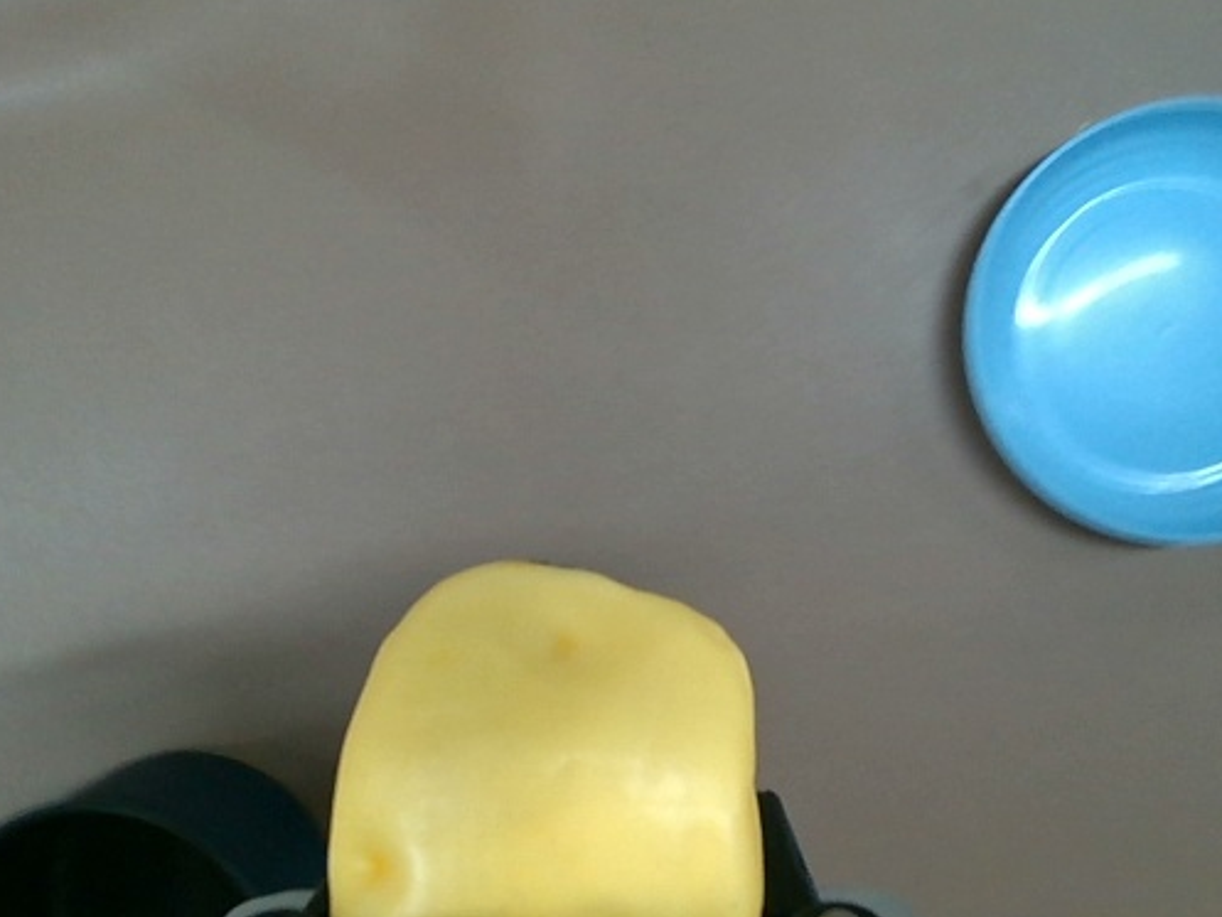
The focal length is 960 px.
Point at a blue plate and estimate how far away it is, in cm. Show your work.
Position in the image: (1191, 318)
Edge pixels: (1192, 99), (1192, 544)
Size in the image = 544 - 99 = 445 px
Actual size ~ 19.9 cm
Depth = focal length * actual size / size in the image = 960 * 19.9 / 445 = 42.9 cm
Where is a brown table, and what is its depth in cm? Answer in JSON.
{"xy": [465, 264], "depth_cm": 46.3}
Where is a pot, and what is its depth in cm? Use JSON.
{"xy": [99, 878], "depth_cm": 49.4}
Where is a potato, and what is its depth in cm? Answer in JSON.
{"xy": [544, 817], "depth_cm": 10.8}
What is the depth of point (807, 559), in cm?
46.2
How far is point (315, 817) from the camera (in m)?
0.48
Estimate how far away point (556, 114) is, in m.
0.46
